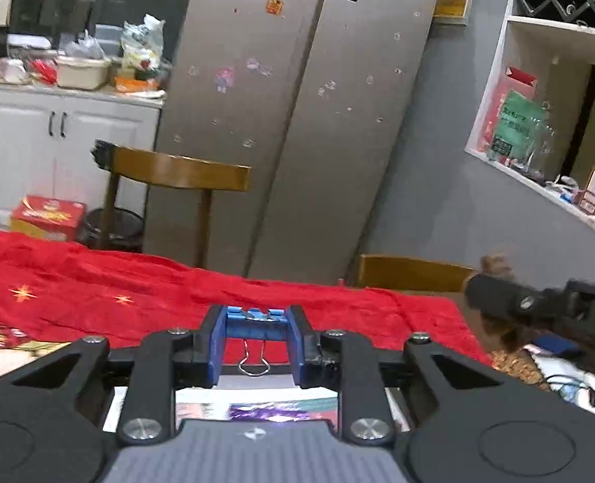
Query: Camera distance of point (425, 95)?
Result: 1.47 m
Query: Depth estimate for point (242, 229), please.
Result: 1.52 m
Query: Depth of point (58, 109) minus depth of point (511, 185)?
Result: 0.29 m
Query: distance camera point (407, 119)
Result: 1.56 m
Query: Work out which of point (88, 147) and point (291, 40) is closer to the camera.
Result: point (291, 40)
